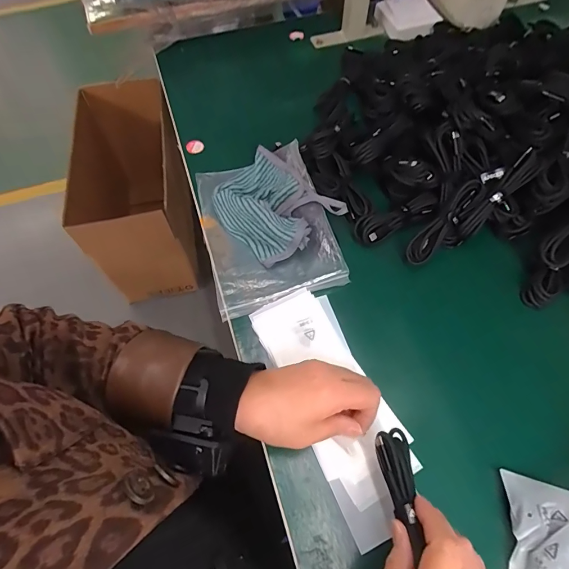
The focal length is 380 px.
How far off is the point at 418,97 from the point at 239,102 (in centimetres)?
33.1

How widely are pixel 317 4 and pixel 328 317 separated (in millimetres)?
568

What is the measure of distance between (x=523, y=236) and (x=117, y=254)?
929 mm

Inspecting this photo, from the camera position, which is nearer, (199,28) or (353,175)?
(353,175)

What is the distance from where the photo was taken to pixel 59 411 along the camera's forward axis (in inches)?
8.85

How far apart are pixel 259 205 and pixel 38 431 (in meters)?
0.301

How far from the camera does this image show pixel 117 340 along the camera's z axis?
1.022 ft

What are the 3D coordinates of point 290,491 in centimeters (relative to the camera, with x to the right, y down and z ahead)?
(0.6, 18.2, 33.3)

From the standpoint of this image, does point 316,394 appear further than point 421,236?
No

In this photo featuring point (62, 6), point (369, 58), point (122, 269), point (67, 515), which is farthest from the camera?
point (62, 6)

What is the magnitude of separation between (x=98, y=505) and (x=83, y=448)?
1.71 inches

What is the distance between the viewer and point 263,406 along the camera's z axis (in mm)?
290

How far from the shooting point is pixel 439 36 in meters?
0.600

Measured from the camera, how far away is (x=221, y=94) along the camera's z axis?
2.162ft

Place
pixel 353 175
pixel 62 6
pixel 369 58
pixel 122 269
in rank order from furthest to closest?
1. pixel 62 6
2. pixel 122 269
3. pixel 369 58
4. pixel 353 175

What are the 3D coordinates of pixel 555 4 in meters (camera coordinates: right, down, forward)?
(0.489, -0.505, 0.683)

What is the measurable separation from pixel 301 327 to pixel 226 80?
1.600 feet

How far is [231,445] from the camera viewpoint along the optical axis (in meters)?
0.320

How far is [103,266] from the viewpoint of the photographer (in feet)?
3.443

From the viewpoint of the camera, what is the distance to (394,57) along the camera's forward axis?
1.906ft

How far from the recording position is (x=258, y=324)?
40.0cm

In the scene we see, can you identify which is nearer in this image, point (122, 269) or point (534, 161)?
point (534, 161)

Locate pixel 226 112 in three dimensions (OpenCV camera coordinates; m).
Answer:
(-0.103, -0.304, 0.669)
